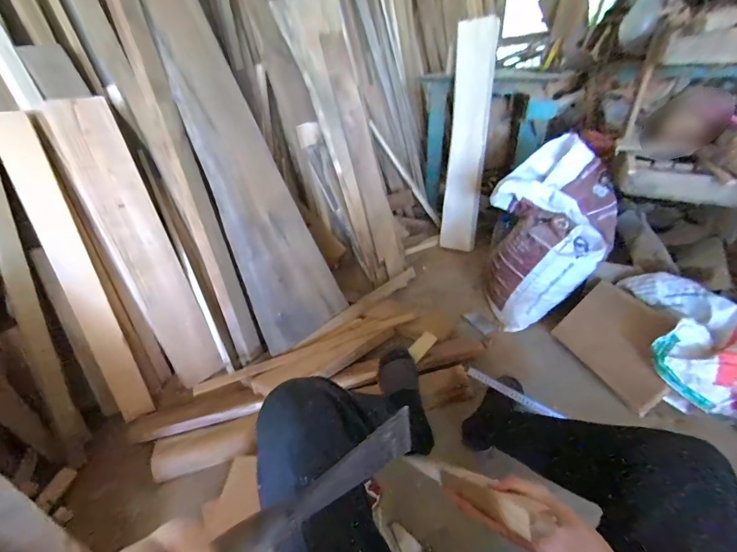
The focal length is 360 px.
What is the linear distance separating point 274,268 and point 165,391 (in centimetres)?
50.1

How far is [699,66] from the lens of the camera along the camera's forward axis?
114.6cm

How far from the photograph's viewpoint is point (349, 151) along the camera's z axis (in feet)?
4.80

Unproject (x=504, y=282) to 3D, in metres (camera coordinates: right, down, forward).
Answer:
(0.493, 0.026, 1.321)

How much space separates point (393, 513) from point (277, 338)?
1.916 feet

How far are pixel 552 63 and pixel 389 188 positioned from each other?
918 mm

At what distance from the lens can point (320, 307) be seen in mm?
1243

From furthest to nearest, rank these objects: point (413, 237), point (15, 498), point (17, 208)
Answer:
point (413, 237) → point (17, 208) → point (15, 498)

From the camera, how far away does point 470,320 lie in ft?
4.31

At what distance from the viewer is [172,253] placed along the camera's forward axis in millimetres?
1037

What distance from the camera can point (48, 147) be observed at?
851 mm

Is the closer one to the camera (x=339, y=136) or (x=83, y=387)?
(x=83, y=387)

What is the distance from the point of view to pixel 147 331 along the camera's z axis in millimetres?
1076

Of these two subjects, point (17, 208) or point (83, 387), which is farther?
point (83, 387)

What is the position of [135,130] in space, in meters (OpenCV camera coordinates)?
(-0.672, -0.419, 1.041)

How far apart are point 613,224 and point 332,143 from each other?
1.05 meters

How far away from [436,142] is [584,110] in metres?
0.76

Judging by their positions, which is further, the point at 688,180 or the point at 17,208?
the point at 688,180

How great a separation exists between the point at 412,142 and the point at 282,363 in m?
1.55

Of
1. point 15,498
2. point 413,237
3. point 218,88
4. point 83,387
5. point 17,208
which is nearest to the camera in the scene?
point 15,498

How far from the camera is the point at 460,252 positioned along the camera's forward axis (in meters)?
1.79

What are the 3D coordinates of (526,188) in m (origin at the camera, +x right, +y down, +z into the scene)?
(0.554, -0.306, 1.288)

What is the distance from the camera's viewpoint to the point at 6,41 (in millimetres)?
791
